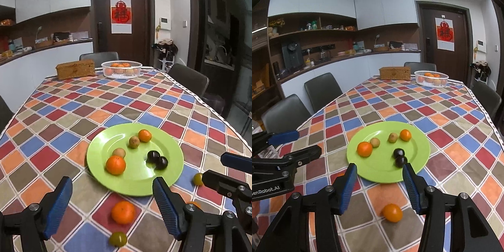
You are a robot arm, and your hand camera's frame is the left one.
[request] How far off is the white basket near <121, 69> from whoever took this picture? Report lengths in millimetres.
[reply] Approximately 795 mm.
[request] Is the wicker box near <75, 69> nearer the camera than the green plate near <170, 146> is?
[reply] no
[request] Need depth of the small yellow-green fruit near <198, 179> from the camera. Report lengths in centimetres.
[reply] Looks like 25.9 cm.
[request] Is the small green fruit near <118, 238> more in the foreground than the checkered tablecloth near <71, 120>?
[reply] yes
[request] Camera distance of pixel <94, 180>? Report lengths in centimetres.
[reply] It's roughly 27.3 cm from the lens.
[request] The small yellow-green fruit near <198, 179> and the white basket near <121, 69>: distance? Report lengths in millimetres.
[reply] The distance is about 710 mm.
